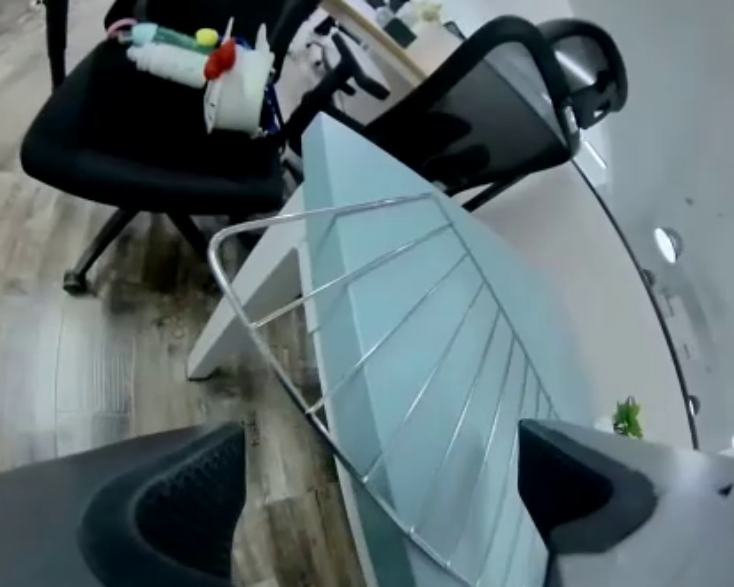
Looking through the camera, the rack at pixel x=410, y=350 is about 146 mm away.
Looking through the camera, the point at x=472, y=146 is about 633 mm away.
Looking through the camera, the point at x=178, y=376 is about 640 mm away.
Looking through the camera, the point at x=213, y=103 is about 405 mm away.
